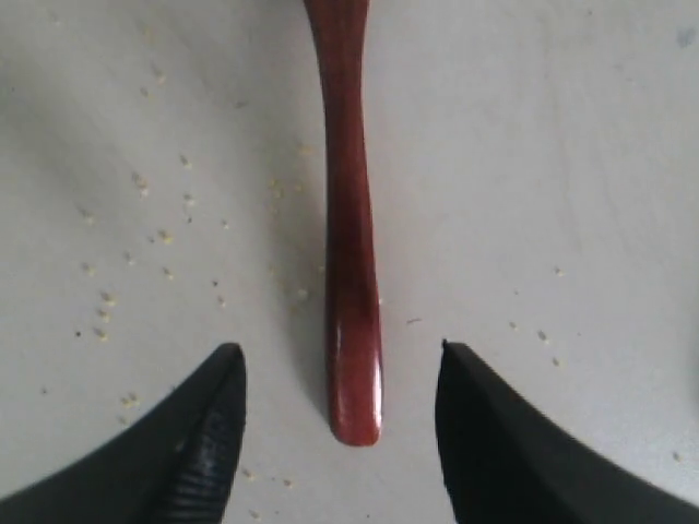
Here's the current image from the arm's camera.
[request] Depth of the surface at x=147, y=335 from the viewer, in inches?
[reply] About 5.6 in from the camera.
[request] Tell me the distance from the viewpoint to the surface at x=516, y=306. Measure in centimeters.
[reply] Estimated at 14.7 cm.
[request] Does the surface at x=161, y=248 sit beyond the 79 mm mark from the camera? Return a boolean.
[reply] true
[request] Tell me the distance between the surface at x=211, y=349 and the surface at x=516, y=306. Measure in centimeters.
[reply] Around 8.3 cm.
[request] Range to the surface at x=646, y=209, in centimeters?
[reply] Approximately 14.1 cm.
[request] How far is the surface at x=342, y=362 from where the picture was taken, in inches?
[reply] Maybe 5.4 in.
